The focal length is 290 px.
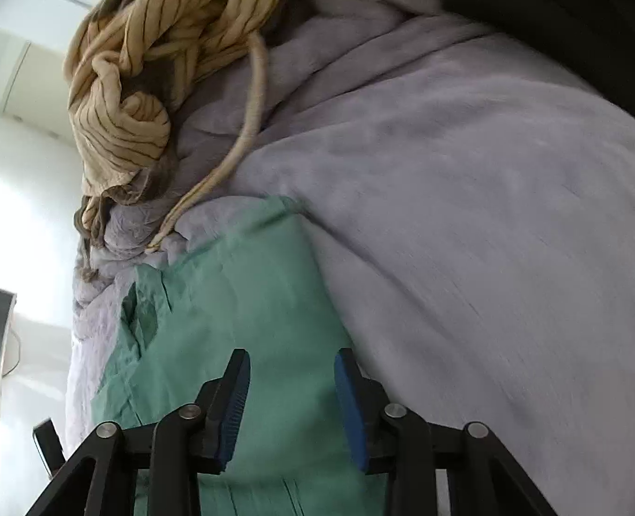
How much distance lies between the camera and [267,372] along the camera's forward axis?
0.532 feet

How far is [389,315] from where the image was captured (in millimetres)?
154

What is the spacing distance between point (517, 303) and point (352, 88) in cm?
26.4

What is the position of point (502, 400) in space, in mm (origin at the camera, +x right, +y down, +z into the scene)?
(88, 62, 100)

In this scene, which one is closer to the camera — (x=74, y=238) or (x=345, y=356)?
(x=345, y=356)

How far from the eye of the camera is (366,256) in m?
0.182

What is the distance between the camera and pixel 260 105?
281 mm

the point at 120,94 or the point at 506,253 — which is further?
the point at 120,94

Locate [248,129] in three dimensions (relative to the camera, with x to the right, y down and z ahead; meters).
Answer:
(-0.074, -0.145, 0.291)

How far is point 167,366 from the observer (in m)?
0.238

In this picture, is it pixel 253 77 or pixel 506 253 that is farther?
pixel 253 77

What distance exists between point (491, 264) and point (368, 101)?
0.664 ft

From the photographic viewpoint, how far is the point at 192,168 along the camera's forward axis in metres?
0.328

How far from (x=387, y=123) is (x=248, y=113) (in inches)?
6.16

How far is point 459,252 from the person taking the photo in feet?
0.478

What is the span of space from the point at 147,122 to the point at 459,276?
1.117ft

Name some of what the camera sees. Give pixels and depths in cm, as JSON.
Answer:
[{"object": "striped tan garment", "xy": [119, 137], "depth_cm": 24.7}]

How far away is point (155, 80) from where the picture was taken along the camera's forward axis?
0.267 m
